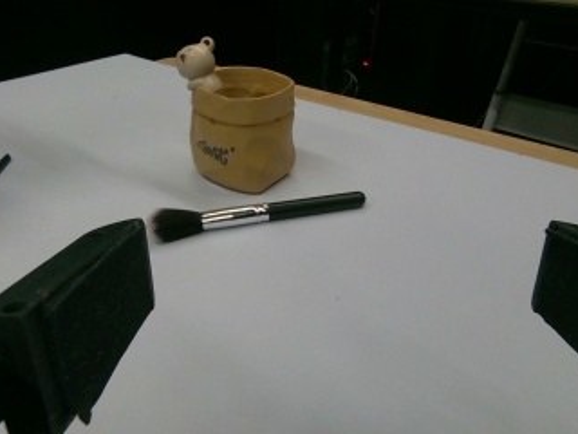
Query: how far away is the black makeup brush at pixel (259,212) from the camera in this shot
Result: About 27.1 centimetres.
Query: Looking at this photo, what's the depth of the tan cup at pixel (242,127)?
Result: I'd estimate 27.4 centimetres.
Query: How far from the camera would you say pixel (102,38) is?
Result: Estimated at 110.7 centimetres.
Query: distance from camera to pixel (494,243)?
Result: Roughly 25.9 centimetres.
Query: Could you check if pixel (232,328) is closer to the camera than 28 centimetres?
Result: yes
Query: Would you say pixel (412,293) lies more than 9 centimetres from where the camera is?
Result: yes
